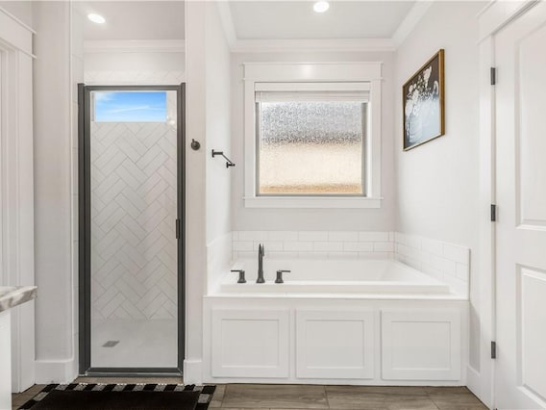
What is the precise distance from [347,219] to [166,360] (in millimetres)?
1899

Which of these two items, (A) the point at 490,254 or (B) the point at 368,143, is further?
(B) the point at 368,143

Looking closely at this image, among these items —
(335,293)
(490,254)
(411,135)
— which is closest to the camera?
(490,254)

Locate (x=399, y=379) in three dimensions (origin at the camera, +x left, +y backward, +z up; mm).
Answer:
(-753, -2154, -1039)

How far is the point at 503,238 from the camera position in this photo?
1.81 meters

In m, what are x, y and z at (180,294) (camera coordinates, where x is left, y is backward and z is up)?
(0.58, -2.27, -0.56)

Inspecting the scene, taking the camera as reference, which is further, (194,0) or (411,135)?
(411,135)

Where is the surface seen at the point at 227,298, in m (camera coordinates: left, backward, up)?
(0.28, -2.20, -0.57)

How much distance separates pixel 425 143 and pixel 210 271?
1797 mm

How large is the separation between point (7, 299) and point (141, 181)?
6.02 ft

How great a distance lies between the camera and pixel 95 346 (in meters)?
2.46

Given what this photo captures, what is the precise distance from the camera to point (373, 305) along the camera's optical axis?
2173 millimetres

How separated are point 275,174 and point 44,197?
6.18 feet

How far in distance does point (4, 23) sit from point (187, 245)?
1547mm

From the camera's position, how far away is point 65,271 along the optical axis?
2.23 meters

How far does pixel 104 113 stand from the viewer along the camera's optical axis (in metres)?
2.51

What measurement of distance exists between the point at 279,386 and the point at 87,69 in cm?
302

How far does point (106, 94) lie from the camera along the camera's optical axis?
2.41 meters

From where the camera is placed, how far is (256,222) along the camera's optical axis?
334 cm

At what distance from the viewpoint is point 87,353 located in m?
2.35

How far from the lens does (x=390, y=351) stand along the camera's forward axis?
2.15m

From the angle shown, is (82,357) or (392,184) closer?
(82,357)

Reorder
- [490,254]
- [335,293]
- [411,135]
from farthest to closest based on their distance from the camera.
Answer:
[411,135], [335,293], [490,254]
